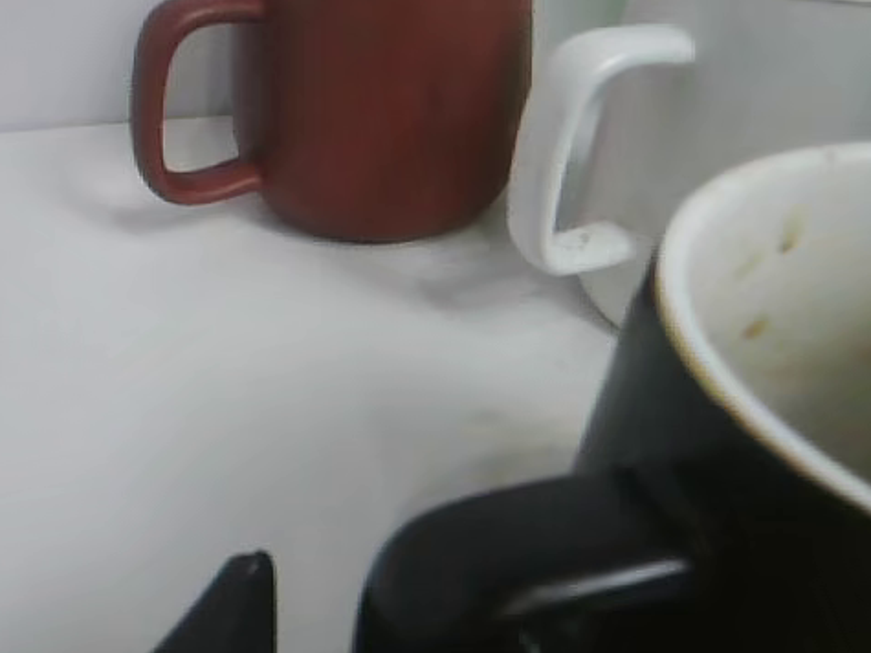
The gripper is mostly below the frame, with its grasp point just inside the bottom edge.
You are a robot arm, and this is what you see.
the cup at 782,520 lateral side relative to the gripper ... right
the cup at 782,520 up/down from approach axis (gripper frame) (metres; use signs: + is up) ... 0.04
